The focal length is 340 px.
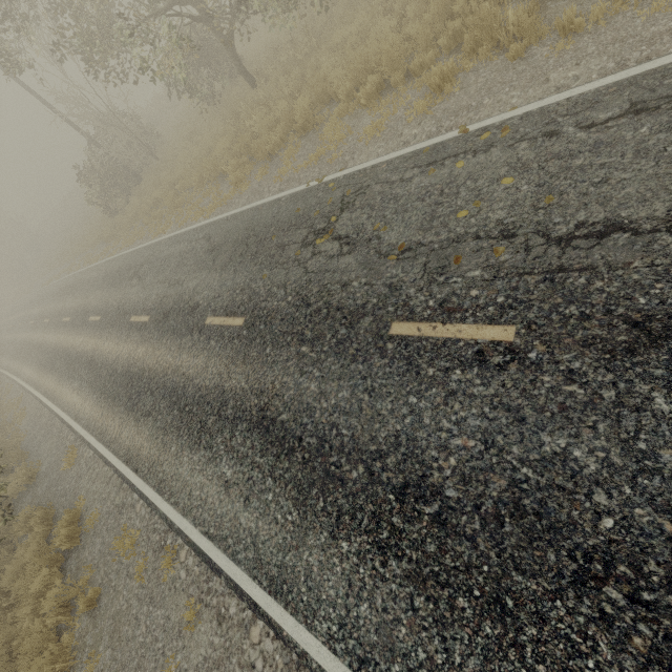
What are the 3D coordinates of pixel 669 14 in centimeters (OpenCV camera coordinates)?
(428, -413, 431)

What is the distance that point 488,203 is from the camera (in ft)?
14.6

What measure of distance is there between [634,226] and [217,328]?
22.5 ft

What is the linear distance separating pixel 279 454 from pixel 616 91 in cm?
633

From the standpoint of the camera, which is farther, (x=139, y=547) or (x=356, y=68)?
(x=356, y=68)

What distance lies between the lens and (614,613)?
2.34m

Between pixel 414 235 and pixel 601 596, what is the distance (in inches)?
169

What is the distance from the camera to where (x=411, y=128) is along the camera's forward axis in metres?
6.62

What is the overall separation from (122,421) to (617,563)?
31.1ft

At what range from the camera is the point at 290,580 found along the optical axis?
3.96 metres

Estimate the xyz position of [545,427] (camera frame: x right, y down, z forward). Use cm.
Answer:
(187, 82, 301)

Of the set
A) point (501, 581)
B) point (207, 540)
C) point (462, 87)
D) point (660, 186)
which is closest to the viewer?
point (501, 581)

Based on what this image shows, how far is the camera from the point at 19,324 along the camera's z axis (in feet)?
87.9

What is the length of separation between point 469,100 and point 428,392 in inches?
213

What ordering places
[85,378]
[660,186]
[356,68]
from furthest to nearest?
[85,378]
[356,68]
[660,186]

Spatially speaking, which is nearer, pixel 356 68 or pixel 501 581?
pixel 501 581

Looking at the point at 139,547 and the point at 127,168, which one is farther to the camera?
the point at 127,168

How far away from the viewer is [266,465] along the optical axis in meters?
4.87

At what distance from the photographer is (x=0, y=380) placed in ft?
74.9

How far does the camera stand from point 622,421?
2.71 m

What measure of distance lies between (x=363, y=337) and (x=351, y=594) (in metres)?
2.94

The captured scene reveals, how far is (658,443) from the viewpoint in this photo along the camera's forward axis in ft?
8.32

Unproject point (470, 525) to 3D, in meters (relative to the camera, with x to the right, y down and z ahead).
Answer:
(1.23, 1.72, 3.06)
